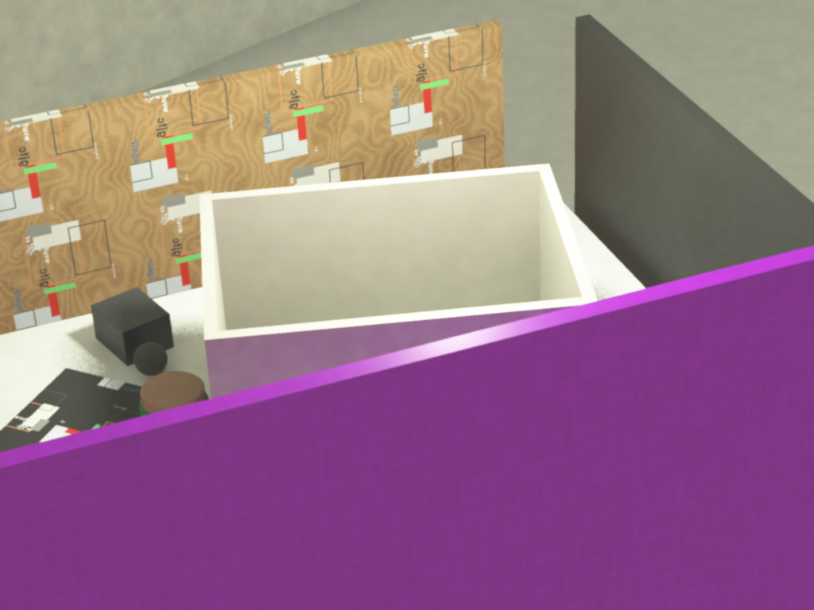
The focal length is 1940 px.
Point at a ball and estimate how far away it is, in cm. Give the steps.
Location: (150, 358)
Edge pixels: (133, 359), (167, 359)
Span in pixels = 167 - 133 = 34 px
Physical span: about 3.9 cm
Depth = focal length * physical span / span in pixels = 1940 * 3.9 / 34 = 222.5 cm
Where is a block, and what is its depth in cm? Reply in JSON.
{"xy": [131, 323], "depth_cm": 229.2}
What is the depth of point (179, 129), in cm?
257.4
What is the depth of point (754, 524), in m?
1.823
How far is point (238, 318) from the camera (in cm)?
227.5
